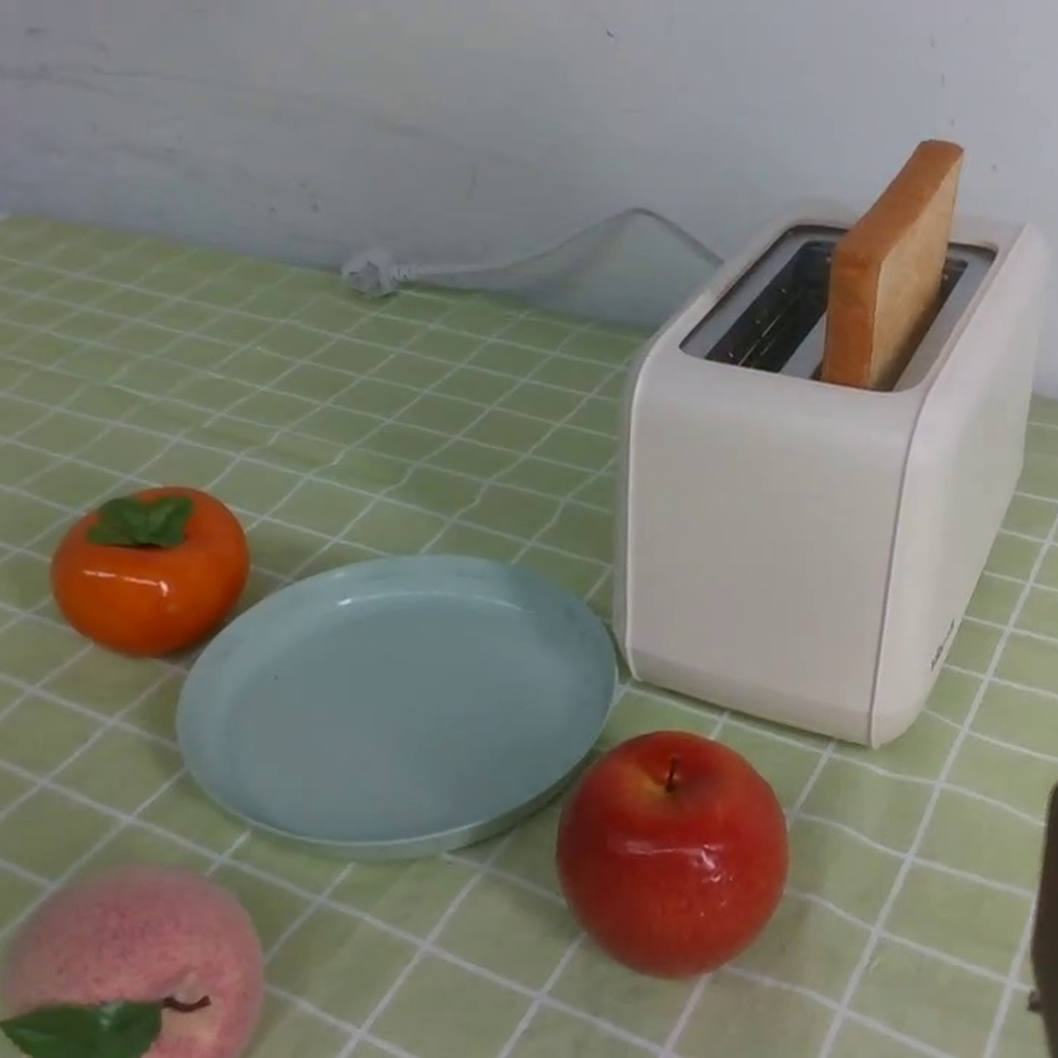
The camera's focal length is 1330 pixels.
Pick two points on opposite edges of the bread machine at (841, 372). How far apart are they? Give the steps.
Real size ≈ 21.8 cm
Opposite edges: (748, 713), (894, 179)
Size in the image = √((894 − 748)² + (713 − 179)²) = 554 px
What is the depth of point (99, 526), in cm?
61.7
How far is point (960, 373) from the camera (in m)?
0.487
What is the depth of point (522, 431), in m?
0.799
